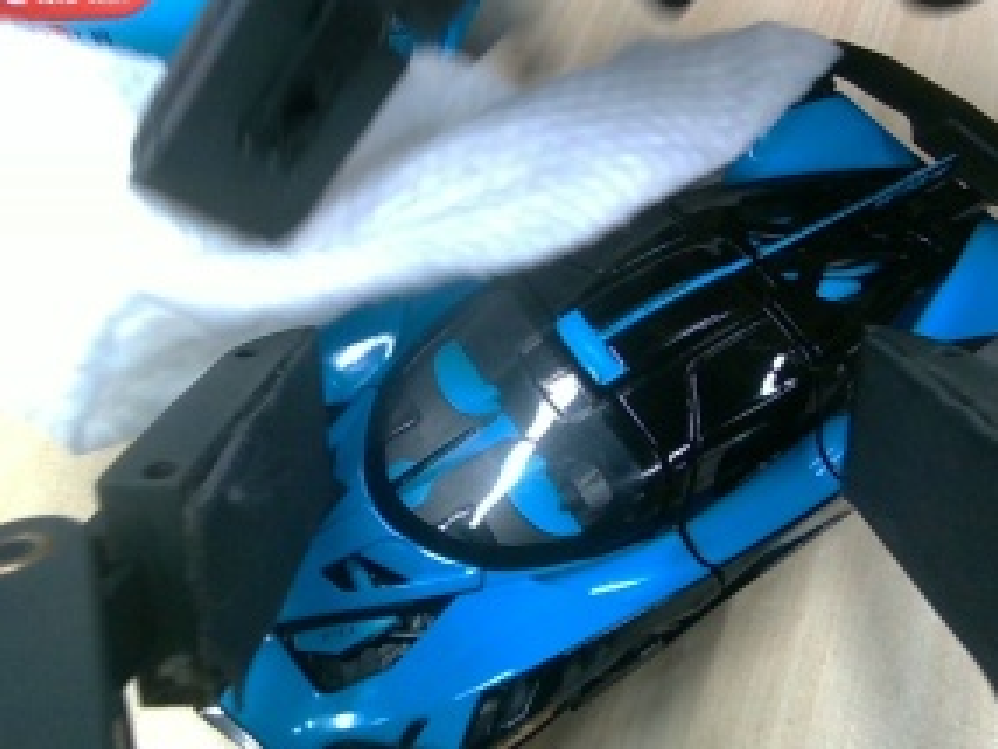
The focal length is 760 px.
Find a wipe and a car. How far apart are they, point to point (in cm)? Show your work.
Wipe: at (96, 292), depth ≈ 11.0 cm
Car: at (590, 407), depth ≈ 9.2 cm
Difference across the image ≈ 7.2 cm
Depth difference = 11.0 − 9.2 = 1.8 cm
Straight-line distance = √(difference across the image² + depth difference²) = √(7.2² + 1.8²) = 7.4 cm
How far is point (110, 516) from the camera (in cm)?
6.0
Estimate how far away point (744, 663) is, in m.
0.111
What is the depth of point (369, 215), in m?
0.113
